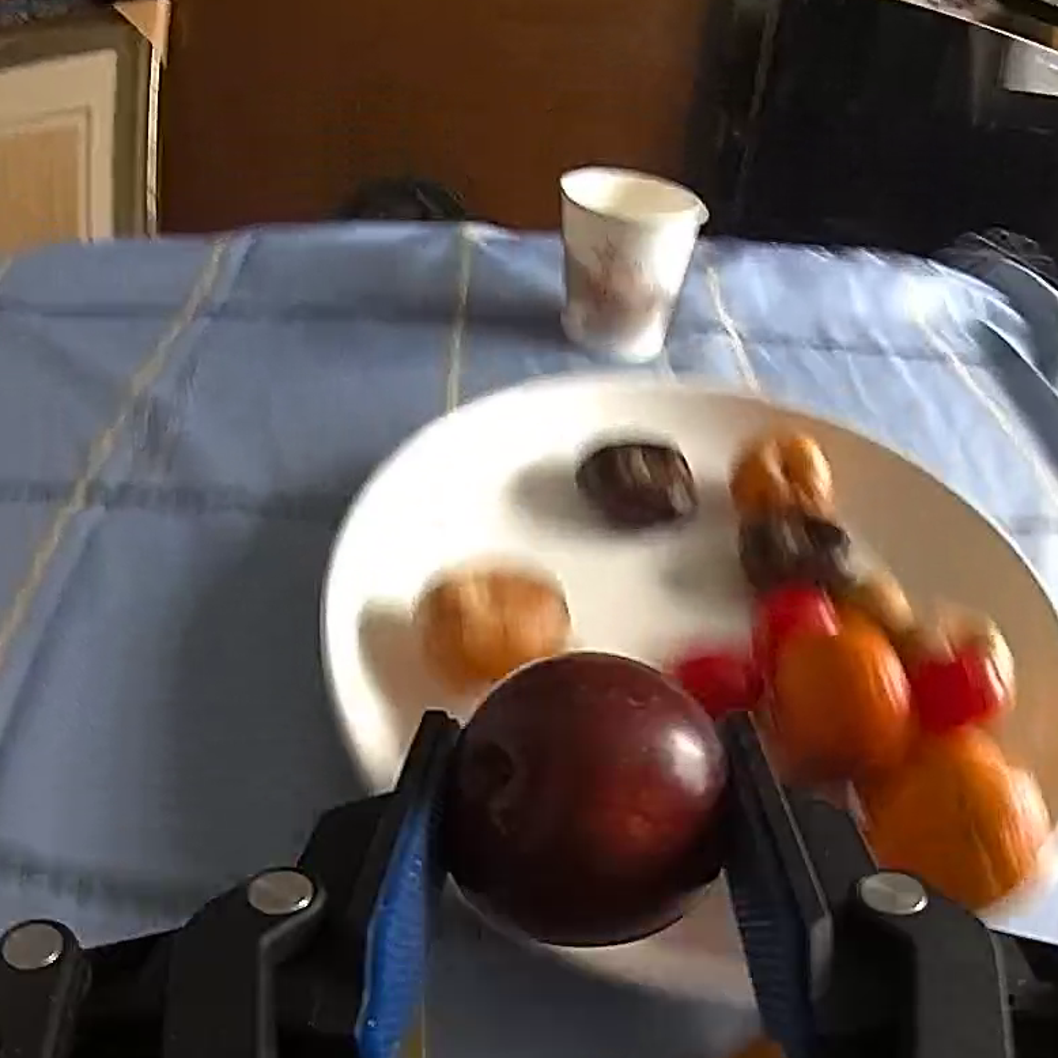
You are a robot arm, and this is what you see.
Real-world size check: the dark brown fruit seen at (577, 827) or the white paper cup, which is smaller?
The dark brown fruit.

Moving the orange fruit seen at (962, 822) toward the white paper cup: is that a move to the left or to the right in this view?
Left.

In the image, to move the orange fruit seen at (962, 822) to the white paper cup, is the direction down or up?
Up.

Left or right: which way does the dark brown fruit seen at (577, 827) travel to reach the orange fruit seen at (962, 822) in this shot?
Right.

Camera-relative depth: does the dark brown fruit seen at (577, 827) move closer or farther to get to the white paper cup?
Farther.

Relative to where the dark brown fruit seen at (577, 827) is, is the orange fruit seen at (962, 822) farther from the lens or closer to it?
Farther.

Image-space vertical direction needed to move the white paper cup onto the dark brown fruit seen at (577, 827): up or down?
Down.

